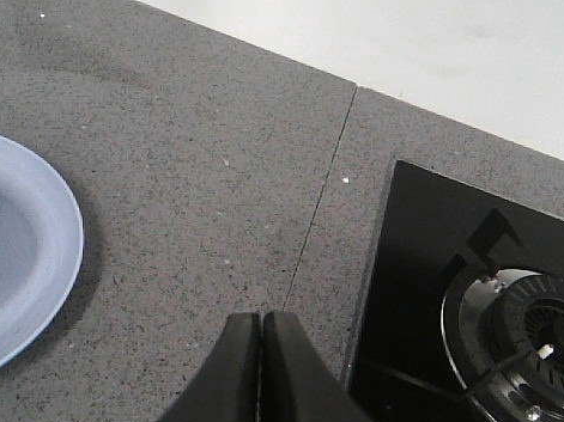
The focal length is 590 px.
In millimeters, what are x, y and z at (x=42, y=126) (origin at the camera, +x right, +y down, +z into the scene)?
(-203, -72, 500)

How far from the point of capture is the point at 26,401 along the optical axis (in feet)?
1.155

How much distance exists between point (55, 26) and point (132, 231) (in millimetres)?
270

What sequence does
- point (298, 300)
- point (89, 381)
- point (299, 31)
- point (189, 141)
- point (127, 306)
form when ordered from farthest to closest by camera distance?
point (299, 31) → point (189, 141) → point (298, 300) → point (127, 306) → point (89, 381)

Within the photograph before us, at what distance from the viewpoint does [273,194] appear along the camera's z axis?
51.4 centimetres

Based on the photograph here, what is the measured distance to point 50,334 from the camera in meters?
0.383

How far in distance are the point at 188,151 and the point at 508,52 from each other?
0.321 meters

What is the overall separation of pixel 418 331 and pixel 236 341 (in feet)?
1.206

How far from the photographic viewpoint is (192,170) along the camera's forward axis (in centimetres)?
51.0

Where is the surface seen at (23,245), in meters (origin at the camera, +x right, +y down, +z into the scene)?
(-0.181, 0.024, 0.413)

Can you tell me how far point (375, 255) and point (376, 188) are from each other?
0.265ft

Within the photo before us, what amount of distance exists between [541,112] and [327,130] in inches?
8.67

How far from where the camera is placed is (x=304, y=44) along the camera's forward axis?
0.636 meters

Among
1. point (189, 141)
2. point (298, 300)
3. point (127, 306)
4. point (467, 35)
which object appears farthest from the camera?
point (467, 35)

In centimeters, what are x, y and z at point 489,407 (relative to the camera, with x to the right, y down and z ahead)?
(14.0, 13.3, 40.9)

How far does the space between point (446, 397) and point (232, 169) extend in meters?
0.252

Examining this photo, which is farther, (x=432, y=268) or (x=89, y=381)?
(x=432, y=268)

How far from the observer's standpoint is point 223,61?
622 millimetres

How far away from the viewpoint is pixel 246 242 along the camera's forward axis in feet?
1.548

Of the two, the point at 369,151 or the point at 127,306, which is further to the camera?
the point at 369,151

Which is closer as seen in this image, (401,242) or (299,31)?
(401,242)

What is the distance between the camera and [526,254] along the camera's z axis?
1.701 feet

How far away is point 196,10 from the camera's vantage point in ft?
2.112
